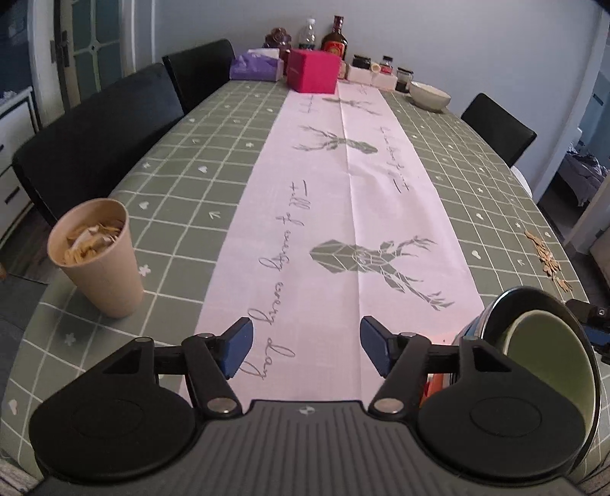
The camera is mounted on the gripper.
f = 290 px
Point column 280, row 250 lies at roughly 30 centimetres from the camera.
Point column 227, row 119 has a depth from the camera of 52 centimetres.
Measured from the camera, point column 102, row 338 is 20 centimetres away.
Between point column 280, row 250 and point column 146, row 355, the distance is 22 centimetres.
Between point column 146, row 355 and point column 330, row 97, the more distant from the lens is point column 330, row 97.
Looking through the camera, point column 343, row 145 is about 49 centimetres away.
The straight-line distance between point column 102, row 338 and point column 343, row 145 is 47 centimetres.
